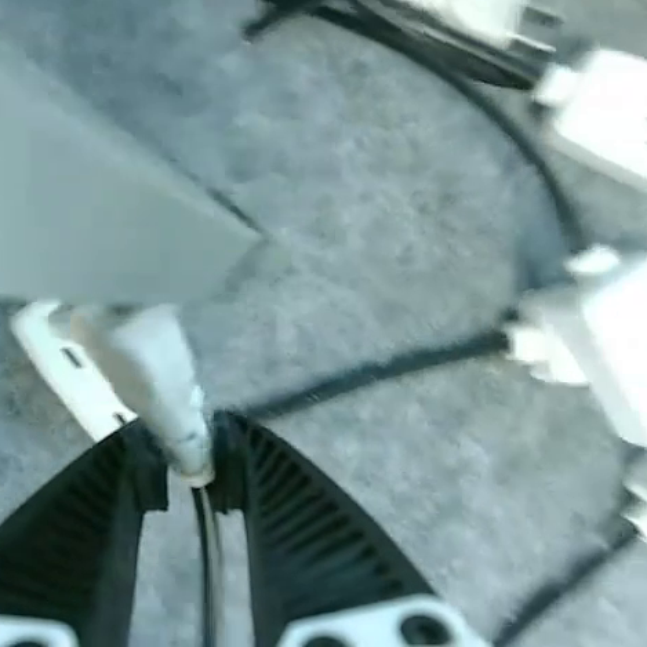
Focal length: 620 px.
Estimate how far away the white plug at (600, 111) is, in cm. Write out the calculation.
Real size ~ 3.7 cm
Opposite edges: (600, 48), (600, 170)
Apparent size = 170 - 48 = 122 px
Depth = focal length * real size / apparent size = 620 * 3.7 / 122 = 18.8 cm
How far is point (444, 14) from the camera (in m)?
0.202
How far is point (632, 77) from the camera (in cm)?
18.7
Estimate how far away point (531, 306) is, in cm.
18.8
